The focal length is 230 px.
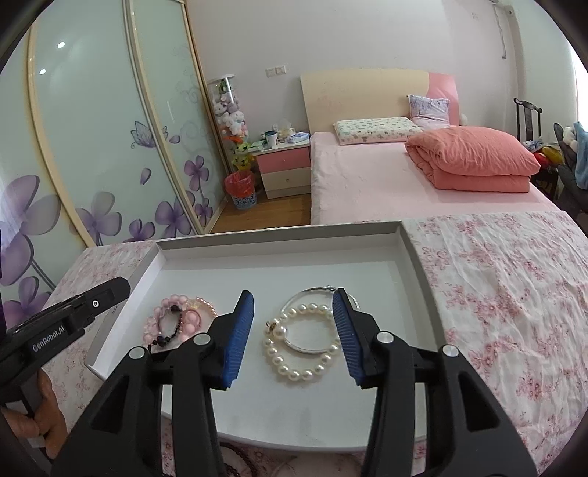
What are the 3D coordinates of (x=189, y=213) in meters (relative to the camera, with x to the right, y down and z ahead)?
(-0.761, -0.180, 1.537)

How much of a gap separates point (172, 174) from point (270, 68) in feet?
4.13

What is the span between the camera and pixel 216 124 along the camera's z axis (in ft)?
6.30

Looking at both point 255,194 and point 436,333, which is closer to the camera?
point 436,333

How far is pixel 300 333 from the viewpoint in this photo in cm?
18.3

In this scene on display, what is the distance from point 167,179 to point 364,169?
1.24m

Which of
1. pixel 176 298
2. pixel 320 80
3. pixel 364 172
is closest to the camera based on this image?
pixel 176 298

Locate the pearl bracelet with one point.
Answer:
[303,343]

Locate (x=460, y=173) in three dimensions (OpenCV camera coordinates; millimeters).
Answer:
(736, -287, 774)

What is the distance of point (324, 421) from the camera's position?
120 mm

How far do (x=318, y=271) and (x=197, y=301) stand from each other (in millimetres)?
135

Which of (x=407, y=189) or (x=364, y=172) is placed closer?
(x=407, y=189)

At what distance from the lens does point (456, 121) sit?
4.976ft

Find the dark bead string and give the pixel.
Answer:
[165, 340]

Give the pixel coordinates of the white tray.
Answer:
(279, 235)

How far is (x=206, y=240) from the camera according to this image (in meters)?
0.28

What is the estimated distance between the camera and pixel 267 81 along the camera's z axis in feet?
5.46

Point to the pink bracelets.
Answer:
(176, 319)

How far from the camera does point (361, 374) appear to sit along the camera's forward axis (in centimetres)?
6.4

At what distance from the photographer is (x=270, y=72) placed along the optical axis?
1614 mm

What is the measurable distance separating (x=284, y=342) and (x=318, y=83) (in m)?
2.02
